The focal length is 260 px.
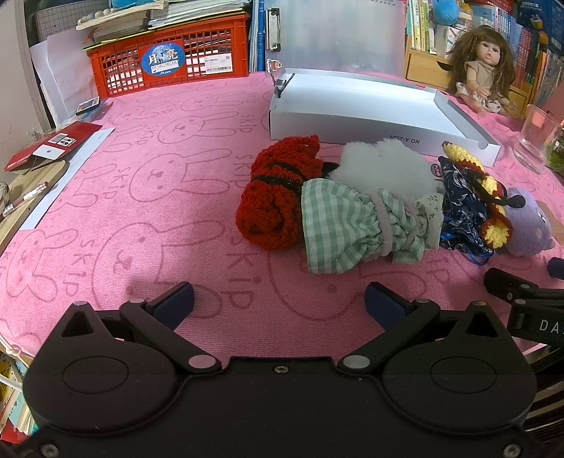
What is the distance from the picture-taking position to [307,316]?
0.480 ft

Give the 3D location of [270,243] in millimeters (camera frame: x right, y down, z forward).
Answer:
(-6, 13, 163)

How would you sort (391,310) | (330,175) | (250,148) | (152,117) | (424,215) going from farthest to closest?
(152,117) > (250,148) > (330,175) > (424,215) > (391,310)

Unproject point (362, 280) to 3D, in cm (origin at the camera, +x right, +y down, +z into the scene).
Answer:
(5.2, 3.8, 16.1)

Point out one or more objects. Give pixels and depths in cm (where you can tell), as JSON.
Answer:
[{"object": "pink towel", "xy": [148, 211], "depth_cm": 20.4}, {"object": "red crate", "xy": [169, 64], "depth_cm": 46.9}, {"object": "dark blue brocade pouch", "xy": [461, 208], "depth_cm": 17.0}, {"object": "purple plush", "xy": [525, 224]}, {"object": "green checked cloth pouch", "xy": [349, 228], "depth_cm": 13.1}]

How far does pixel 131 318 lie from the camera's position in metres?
0.08

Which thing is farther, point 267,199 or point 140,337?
point 267,199

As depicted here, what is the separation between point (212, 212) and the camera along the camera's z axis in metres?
0.20

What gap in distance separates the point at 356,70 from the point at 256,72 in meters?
0.23

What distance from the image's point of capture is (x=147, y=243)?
7.06 inches

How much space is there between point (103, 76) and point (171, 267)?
0.59 metres

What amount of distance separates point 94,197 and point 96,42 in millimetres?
493

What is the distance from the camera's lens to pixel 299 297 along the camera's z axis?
0.15m

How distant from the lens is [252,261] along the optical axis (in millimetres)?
171

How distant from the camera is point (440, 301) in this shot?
0.488 ft

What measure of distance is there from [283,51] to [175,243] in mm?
473

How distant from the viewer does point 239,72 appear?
0.49 m

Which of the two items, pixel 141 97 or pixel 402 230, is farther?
pixel 141 97
